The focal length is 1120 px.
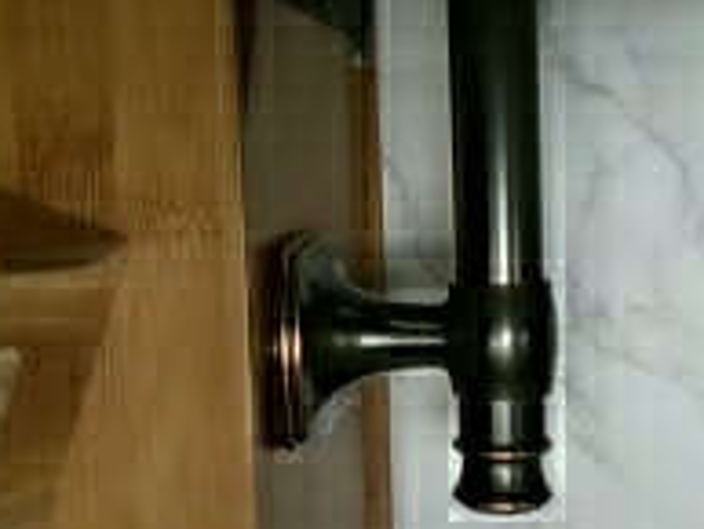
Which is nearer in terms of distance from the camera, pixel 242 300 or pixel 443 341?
pixel 242 300

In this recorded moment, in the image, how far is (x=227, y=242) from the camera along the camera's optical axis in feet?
0.746

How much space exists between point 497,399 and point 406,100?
117 millimetres

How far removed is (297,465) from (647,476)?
0.412 ft

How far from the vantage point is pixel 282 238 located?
0.839 ft

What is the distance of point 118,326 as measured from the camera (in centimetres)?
23.5

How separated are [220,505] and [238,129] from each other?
0.077m

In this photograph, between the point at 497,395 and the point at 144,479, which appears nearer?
the point at 144,479

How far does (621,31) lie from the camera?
1.068 ft

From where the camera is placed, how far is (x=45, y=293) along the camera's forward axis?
0.209 metres

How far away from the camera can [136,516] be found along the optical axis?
23.9 cm

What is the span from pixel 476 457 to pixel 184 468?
7.0 centimetres

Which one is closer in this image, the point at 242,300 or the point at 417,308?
the point at 242,300

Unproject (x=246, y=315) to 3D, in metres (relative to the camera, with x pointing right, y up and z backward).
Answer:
(-0.021, -0.010, -0.228)

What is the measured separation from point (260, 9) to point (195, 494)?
0.103 meters

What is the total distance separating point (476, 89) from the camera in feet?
0.842

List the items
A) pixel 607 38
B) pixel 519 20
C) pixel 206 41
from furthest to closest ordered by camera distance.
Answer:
pixel 607 38 → pixel 519 20 → pixel 206 41

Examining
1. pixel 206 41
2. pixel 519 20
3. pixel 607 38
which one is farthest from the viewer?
pixel 607 38

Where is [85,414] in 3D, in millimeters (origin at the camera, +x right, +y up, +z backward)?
(-55, -31, -239)

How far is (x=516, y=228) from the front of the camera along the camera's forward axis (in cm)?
25.6

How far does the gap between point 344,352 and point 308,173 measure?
1.86 inches

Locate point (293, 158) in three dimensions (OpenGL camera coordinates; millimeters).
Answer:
(-14, 25, -265)

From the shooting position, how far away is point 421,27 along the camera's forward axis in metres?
0.340
